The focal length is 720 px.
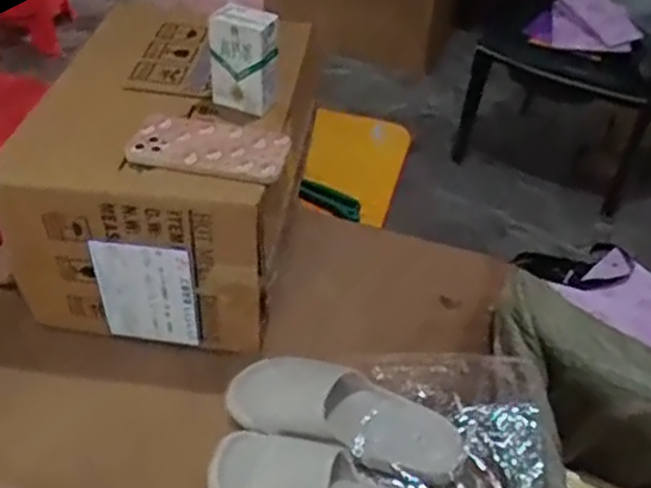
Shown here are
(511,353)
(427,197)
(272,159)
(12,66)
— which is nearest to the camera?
(272,159)

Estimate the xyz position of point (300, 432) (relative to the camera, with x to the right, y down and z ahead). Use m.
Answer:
(-0.026, 0.192, 0.735)

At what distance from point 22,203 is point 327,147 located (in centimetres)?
64.5

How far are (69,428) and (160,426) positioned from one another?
9.1 centimetres

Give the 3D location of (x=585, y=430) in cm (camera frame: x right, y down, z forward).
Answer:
(29.1, 20.8, 80.9)

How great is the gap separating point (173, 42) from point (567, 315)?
0.570 m

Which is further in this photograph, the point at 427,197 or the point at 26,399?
the point at 427,197

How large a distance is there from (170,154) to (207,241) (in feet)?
0.308

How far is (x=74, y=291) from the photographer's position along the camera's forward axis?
2.583 feet

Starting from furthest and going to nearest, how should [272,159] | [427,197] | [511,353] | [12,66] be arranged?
[12,66] → [427,197] → [511,353] → [272,159]

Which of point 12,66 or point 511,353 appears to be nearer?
point 511,353

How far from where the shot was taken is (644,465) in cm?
79.1

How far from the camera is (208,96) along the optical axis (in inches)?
31.49

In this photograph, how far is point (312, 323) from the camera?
945mm

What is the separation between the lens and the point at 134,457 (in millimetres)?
748

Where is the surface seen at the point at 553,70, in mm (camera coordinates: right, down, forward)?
(590, -448, 1859)

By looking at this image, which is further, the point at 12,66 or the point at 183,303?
the point at 12,66

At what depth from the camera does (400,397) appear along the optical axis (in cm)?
78.5

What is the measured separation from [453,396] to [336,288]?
0.734ft

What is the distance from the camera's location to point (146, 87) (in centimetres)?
81.3

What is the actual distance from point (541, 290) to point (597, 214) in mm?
1040

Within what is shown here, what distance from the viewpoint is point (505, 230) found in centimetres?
190.3

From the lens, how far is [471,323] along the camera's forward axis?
0.894 m
